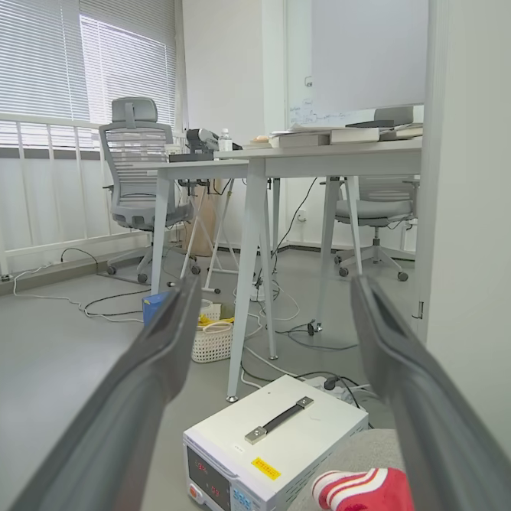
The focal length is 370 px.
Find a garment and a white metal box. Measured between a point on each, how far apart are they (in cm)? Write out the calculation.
Garment: at (370, 508), depth ≈ 30.3 cm
White metal box: at (275, 436), depth ≈ 77.0 cm
Gap in the image plane ≈ 16.7 cm
Depth gap = 77.0 − 30.3 = 46.7 cm
Straight-line distance = √(gap in the image plane² + depth gap²) = √(16.7² + 46.7²) = 49.6 cm
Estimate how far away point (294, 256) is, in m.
3.18
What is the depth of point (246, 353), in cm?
148.7
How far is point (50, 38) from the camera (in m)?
2.30
